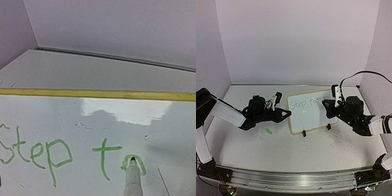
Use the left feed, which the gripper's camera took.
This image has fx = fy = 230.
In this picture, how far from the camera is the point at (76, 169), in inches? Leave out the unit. 7.4
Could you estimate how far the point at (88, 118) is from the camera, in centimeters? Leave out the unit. 18.0
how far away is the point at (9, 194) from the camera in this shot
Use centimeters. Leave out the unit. 22.3
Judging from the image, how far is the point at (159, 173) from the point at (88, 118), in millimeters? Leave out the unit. 68
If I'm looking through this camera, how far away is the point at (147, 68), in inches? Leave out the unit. 22.3
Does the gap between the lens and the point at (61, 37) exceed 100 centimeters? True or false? False.
